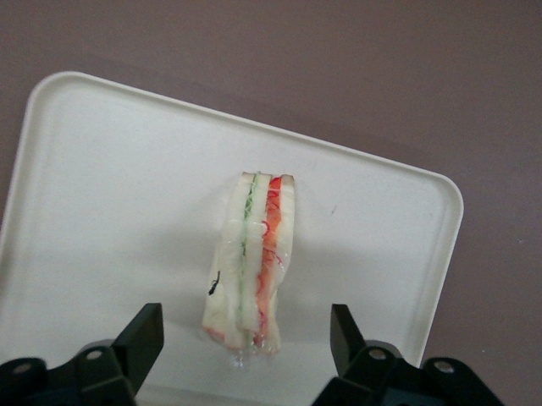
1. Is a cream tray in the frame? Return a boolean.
true
